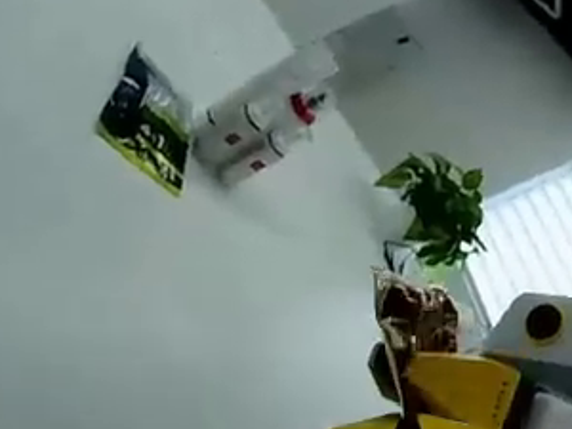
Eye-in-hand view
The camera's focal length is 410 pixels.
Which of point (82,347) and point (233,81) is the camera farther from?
Point (233,81).
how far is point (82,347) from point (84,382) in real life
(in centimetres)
About 2 centimetres.
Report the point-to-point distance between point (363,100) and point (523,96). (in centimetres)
About 132 centimetres.
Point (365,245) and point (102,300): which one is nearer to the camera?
Point (102,300).
